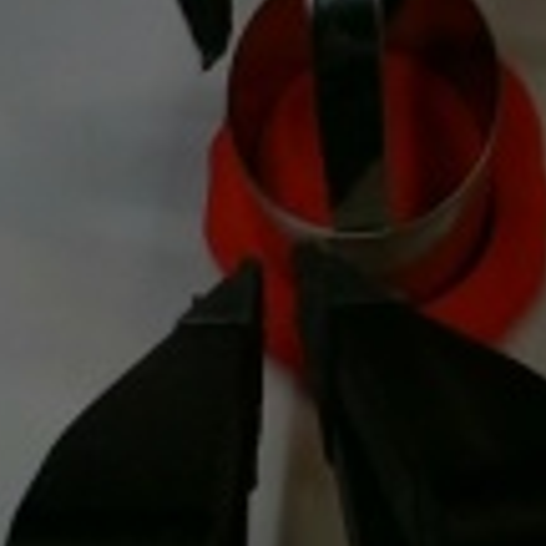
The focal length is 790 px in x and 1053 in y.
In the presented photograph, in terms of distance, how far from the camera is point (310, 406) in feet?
0.560

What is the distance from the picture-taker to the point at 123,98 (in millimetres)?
202

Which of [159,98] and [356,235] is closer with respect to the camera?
[356,235]

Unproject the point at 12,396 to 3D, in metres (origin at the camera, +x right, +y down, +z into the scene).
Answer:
(-0.057, 0.020, 0.176)

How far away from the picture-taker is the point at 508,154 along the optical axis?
0.176 meters

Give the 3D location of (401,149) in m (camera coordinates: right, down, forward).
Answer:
(0.026, -0.019, 0.159)

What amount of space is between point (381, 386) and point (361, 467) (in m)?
0.026

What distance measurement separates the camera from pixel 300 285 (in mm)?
143

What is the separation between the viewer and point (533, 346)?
0.568 ft

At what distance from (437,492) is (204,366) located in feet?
0.120

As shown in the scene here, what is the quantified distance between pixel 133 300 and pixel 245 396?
7.9cm

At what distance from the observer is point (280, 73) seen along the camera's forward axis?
16.5cm

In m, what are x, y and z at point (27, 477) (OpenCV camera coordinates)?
(-0.052, 0.032, 0.169)

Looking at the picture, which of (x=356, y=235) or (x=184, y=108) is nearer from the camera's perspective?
(x=356, y=235)

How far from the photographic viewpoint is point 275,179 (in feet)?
0.519

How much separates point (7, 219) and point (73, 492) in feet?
0.408

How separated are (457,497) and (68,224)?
0.134m

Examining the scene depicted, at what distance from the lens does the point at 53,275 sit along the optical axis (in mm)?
185

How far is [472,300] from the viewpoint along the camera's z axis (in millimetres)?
163

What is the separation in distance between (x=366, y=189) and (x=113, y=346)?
0.068 meters
